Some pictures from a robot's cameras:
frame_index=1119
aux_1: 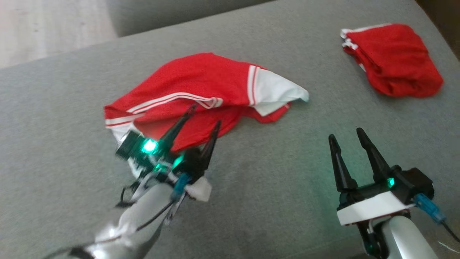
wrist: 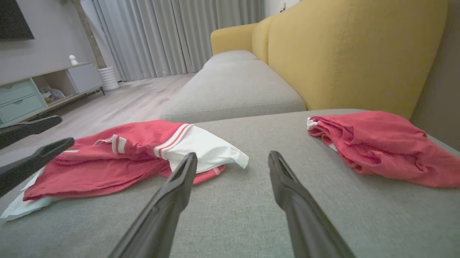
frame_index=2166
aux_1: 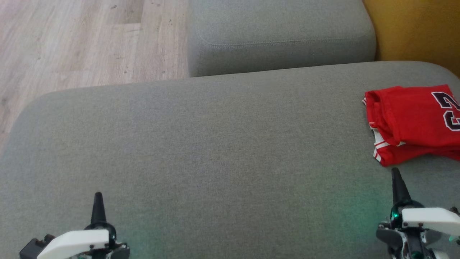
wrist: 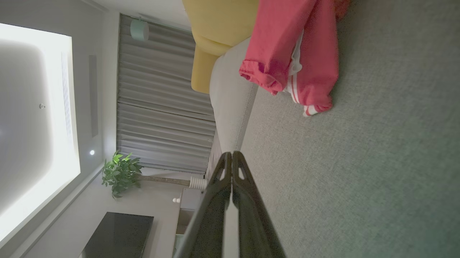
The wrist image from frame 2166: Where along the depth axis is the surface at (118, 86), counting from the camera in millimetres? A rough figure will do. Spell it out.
Three thousand four hundred twenty-four millimetres.

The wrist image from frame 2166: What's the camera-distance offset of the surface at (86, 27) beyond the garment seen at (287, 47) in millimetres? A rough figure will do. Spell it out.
Two thousand four hundred fifty-three millimetres.

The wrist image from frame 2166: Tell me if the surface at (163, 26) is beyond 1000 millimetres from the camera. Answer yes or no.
Yes.

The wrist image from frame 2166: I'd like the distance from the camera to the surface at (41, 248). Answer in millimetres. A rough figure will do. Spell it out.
Two thousand sixty-three millimetres.

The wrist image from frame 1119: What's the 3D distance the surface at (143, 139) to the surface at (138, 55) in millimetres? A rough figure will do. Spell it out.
Three thousand nine hundred fifty-two millimetres.

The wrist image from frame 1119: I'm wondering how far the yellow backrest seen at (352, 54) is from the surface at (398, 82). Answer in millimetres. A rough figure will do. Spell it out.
One hundred seventy millimetres.

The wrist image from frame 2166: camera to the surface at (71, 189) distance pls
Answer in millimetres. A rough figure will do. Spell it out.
Two thousand eight hundred seventy-seven millimetres.

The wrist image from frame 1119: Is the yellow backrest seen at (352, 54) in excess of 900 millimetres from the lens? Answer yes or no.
No.

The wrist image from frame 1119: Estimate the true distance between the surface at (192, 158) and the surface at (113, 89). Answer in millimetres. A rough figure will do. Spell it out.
Three thousand five hundred seventy-nine millimetres.

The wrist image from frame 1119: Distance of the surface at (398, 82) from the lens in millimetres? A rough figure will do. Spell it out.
Four hundred eighty-six millimetres.

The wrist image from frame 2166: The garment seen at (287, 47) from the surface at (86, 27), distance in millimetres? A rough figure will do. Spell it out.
Three thousand seven hundred thirty-six millimetres.

